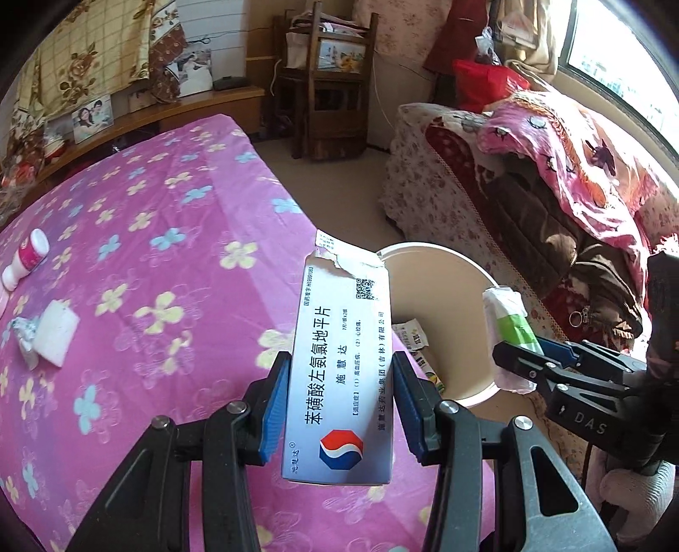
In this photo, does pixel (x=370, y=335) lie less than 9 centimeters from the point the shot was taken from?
No.

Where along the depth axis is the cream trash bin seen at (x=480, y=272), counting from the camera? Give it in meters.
0.39 meters.

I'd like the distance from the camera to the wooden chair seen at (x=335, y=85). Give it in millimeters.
1044 millimeters.

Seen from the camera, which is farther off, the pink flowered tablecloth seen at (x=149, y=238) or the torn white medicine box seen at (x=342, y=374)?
The pink flowered tablecloth.

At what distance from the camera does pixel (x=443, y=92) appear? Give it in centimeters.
106 centimeters.

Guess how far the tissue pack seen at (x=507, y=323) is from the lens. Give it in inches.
6 inches.

